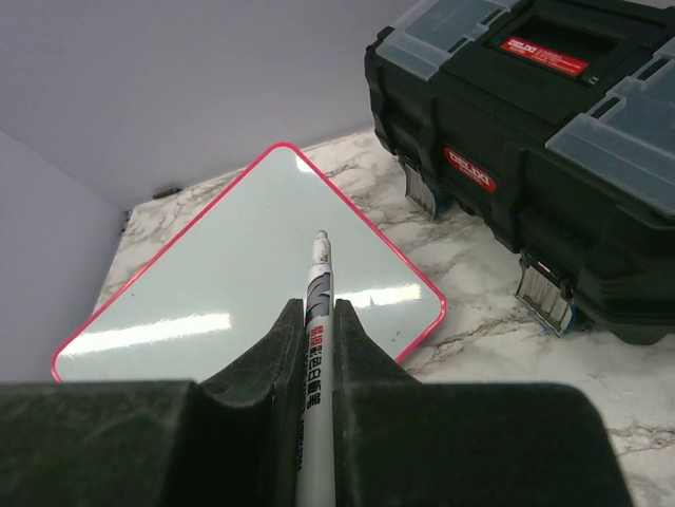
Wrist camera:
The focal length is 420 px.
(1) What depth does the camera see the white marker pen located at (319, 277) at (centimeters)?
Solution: Looks like 15.7 centimeters.
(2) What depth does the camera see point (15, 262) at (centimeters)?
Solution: Looks like 77.6 centimeters.
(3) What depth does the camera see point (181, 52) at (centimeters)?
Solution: Looks like 64.4 centimeters.
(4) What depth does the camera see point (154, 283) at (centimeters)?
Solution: Looks like 51.6 centimeters.
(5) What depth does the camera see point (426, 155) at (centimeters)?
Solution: Looks like 45.2 centimeters.
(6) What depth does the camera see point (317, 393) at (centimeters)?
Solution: Looks like 9.8 centimeters.
